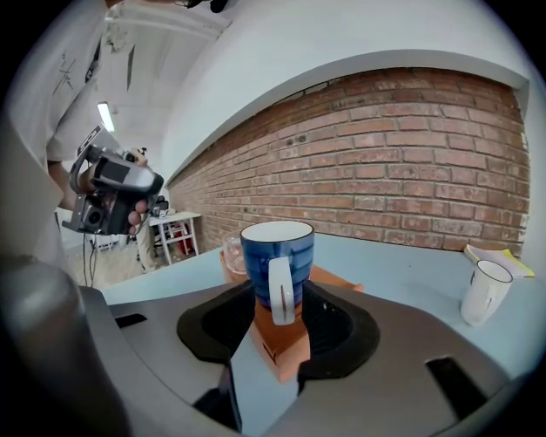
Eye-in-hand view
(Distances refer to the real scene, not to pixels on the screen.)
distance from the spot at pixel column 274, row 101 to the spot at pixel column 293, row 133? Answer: 7.7 in
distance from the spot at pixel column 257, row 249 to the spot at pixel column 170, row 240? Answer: 65.8 in
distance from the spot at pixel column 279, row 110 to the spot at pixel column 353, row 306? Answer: 31.8 in
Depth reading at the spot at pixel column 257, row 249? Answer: 4.3 in
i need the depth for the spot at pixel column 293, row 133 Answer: 22.3 in
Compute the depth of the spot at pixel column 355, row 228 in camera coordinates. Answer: 18.4 in
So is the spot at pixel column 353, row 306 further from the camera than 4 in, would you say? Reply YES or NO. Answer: NO
